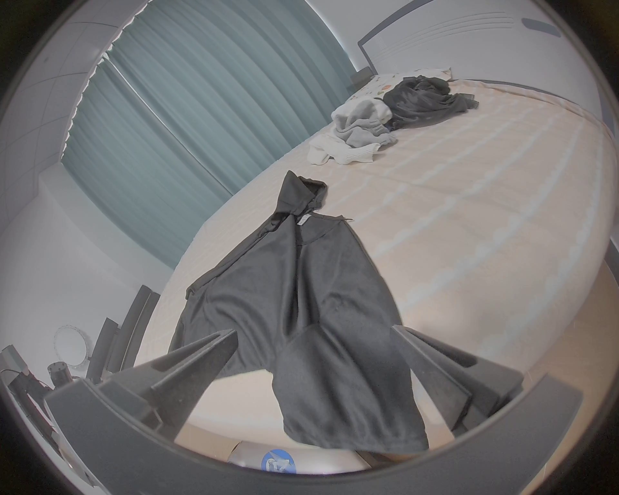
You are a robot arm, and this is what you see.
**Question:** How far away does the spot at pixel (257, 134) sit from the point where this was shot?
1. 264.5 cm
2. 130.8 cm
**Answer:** 2. 130.8 cm

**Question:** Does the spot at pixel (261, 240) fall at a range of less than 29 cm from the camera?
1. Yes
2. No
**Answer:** 2. No

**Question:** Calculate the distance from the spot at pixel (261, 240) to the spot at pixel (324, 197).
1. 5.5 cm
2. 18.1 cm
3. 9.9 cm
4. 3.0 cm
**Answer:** 2. 18.1 cm

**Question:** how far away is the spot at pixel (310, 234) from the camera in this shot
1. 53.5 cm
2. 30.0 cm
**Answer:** 2. 30.0 cm

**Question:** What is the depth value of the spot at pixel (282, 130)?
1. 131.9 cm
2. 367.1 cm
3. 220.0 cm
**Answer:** 1. 131.9 cm

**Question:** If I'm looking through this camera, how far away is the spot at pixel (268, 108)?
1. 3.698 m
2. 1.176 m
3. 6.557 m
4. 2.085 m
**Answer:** 2. 1.176 m

